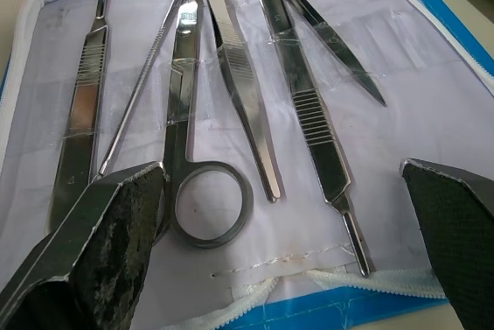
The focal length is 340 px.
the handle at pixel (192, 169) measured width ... 2.4 centimeters
